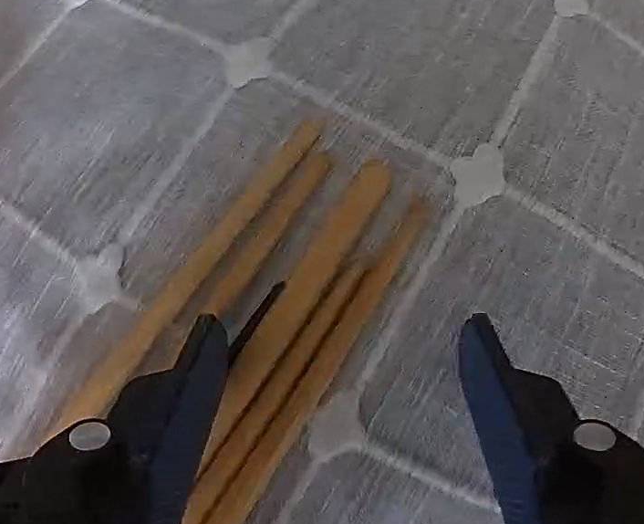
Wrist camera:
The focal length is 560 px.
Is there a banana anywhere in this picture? No, there's no banana in view.
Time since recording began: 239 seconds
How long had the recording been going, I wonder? 239 seconds
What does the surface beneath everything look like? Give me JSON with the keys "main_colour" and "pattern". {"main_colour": "grey", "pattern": "squares divided by pale lines"}
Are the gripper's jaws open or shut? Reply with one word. Open
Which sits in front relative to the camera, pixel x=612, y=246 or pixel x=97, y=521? pixel x=97, y=521
